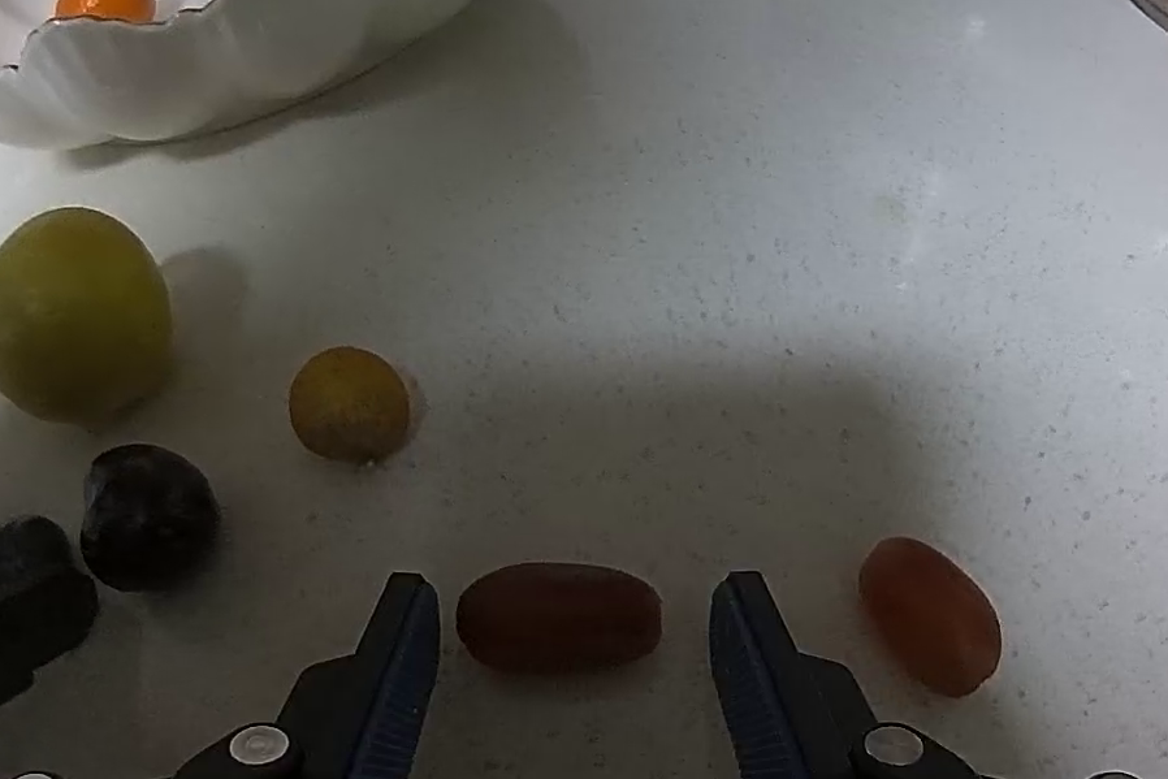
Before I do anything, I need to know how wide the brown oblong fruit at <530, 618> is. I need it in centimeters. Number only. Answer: 1.7
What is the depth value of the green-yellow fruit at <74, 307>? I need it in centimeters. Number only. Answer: 13.7
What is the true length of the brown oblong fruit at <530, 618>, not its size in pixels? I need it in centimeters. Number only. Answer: 3.1
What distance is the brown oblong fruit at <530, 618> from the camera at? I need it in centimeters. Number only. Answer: 11.7
